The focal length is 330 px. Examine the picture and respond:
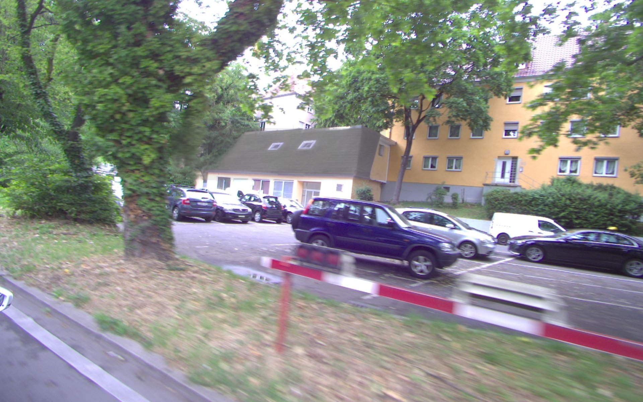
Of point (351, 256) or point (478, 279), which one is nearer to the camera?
point (478, 279)

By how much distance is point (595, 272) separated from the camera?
11807 mm

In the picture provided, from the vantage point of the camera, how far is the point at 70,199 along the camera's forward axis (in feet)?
25.5

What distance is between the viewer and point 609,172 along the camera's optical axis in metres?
23.5

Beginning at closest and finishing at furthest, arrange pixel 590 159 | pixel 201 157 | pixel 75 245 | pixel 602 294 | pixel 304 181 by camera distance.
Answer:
pixel 75 245, pixel 602 294, pixel 590 159, pixel 304 181, pixel 201 157

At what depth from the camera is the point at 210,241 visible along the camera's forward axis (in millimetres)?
10157

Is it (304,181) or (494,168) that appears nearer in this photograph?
(494,168)

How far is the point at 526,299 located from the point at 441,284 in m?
1.69

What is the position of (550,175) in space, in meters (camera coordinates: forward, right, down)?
(25.07, 17.29, -2.56)

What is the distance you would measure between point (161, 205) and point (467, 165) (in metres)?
27.9

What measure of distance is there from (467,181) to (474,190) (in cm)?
90

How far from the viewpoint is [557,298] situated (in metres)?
7.07

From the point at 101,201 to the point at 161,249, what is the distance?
4784 millimetres

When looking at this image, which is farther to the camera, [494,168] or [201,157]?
[201,157]

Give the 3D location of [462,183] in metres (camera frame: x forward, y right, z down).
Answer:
(28.35, 11.97, -2.19)

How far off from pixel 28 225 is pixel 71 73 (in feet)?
16.4

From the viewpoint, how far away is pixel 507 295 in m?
6.98

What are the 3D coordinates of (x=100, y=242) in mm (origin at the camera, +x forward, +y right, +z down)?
(6320, -4247, 602)

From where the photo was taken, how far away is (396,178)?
31529mm

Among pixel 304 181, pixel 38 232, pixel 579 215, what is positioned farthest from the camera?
pixel 304 181

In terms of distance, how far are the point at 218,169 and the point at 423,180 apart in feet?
83.1

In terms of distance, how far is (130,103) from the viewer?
4391 millimetres

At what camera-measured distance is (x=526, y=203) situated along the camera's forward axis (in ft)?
68.1
